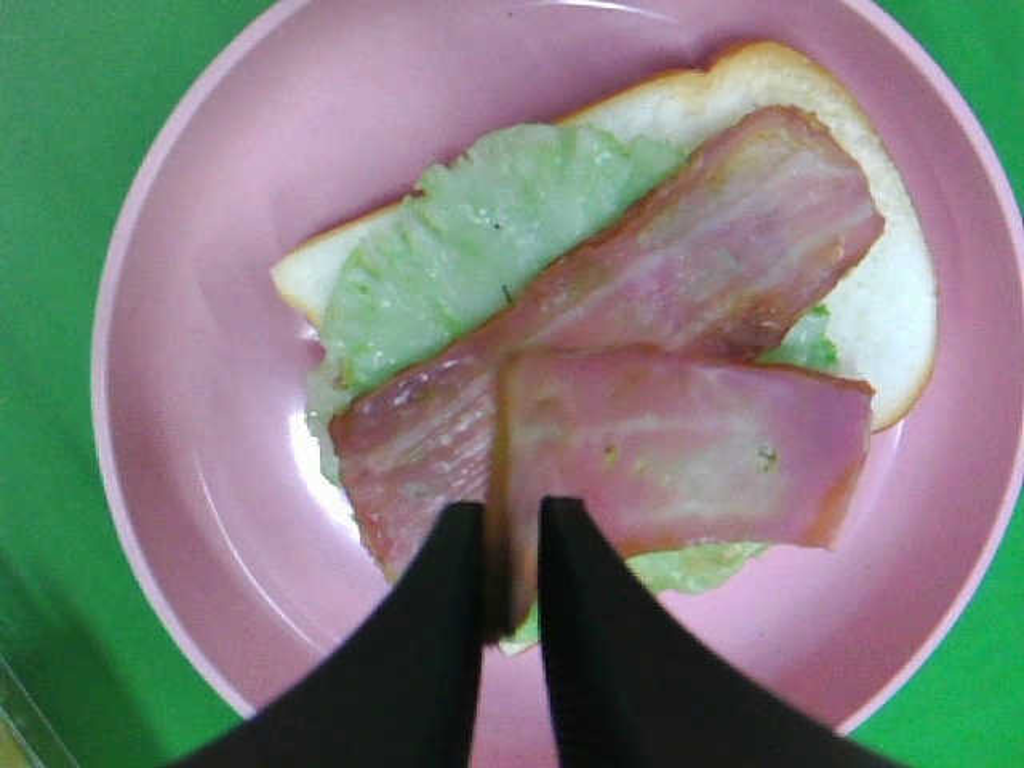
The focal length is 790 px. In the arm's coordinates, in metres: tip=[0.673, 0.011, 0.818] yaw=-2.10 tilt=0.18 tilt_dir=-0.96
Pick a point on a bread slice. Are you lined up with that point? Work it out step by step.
Bread slice: at (884, 324)
Going straight down, the gripper lands at: (485, 445)
Offset right in the picture ≈ 0.091 m
Offset up in the picture ≈ 0.027 m
Picture right, in the arm's axes = (cos(yaw), sin(yaw)) = (cos(-2.10), sin(-2.10)) = (-0.505, -0.863)
Picture up, in the arm's axes = (-sin(yaw), cos(yaw)) = (0.863, -0.505)
Move = offset right · picture right + offset up · picture up = 0.091 · (-0.505, -0.863) + 0.027 · (0.863, -0.505) = (-0.023, -0.092) m
New position = tip + move = (0.673, 0.011) + (-0.023, -0.092) = (0.650, -0.081) m
Length of the move = √((-0.023)² + (-0.092)²) = 0.095 m
Lined up (within 0.02 m)? 0.095 ≥ 0.02, so no
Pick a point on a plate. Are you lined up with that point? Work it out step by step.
Plate: at (322, 112)
Going straight down, the gripper lands at: (485, 445)
Offset right in the picture ≈ -0.037 m
Offset up in the picture ≈ 0.071 m
Picture right, in the arm's axes = (cos(yaw), sin(yaw)) = (cos(-2.10), sin(-2.10)) = (-0.505, -0.863)
Picture up, in the arm's axes = (-sin(yaw), cos(yaw)) = (0.863, -0.505)
Move = offset right · picture right + offset up · picture up = -0.037 · (-0.505, -0.863) + 0.071 · (0.863, -0.505) = (0.080, -0.004) m
New position = tip + move = (0.673, 0.011) + (0.080, -0.004) = (0.753, 0.007) m
Length of the move = √(0.080² + (-0.004)²) = 0.080 m
Lined up (within 0.02 m)? 0.080 ≥ 0.02, so no
